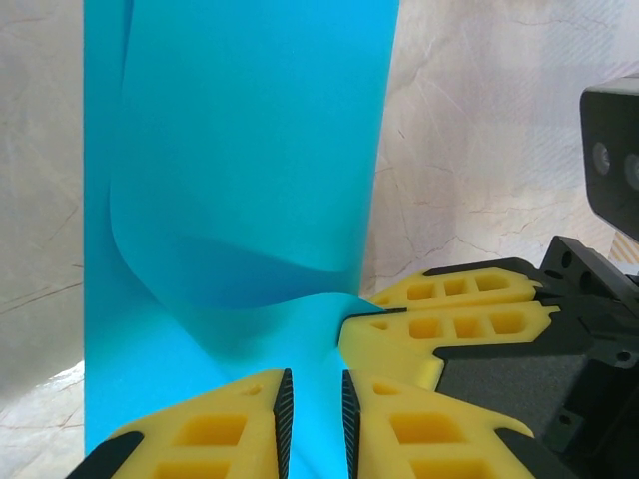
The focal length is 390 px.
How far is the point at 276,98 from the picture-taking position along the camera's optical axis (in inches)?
4.50

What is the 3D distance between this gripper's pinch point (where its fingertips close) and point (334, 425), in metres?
0.089

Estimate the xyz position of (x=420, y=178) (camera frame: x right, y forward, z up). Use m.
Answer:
(0.047, 0.174, 0.028)

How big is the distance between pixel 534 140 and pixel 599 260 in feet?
0.447

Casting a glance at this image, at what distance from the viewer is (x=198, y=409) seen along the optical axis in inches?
2.77

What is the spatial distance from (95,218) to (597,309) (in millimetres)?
135

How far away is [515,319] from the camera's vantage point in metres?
0.117

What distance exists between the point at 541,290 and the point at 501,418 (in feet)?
0.237

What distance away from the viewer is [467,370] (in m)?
0.104

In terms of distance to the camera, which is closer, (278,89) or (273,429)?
(273,429)

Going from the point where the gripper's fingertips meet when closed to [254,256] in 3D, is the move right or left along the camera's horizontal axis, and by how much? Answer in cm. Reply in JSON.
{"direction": "left", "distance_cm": 1.9}

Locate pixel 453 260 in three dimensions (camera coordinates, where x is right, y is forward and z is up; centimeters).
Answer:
(7.6, 21.4, -1.1)

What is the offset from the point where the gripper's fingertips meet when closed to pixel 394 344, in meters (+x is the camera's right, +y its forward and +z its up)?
(0.023, 0.023, 0.005)

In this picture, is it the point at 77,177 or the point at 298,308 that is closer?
the point at 77,177

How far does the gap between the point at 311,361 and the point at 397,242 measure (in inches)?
2.54

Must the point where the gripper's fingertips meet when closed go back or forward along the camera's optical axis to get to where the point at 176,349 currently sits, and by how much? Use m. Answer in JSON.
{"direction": "forward", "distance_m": 0.020}

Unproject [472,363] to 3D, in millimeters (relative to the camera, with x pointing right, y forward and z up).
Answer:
(42, 103, -32)

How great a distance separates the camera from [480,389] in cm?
10.6

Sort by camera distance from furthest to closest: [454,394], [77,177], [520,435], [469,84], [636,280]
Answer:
1. [469,84]
2. [636,280]
3. [454,394]
4. [77,177]
5. [520,435]

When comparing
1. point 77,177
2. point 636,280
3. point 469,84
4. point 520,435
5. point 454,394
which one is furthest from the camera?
point 469,84

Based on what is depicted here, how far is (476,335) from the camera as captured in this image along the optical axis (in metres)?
0.116

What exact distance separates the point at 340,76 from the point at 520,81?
0.142 meters

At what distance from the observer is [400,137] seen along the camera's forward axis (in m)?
0.157

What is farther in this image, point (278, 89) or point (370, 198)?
point (370, 198)

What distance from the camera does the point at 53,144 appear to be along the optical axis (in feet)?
0.267

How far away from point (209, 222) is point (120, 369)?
46 millimetres

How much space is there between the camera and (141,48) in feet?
0.289
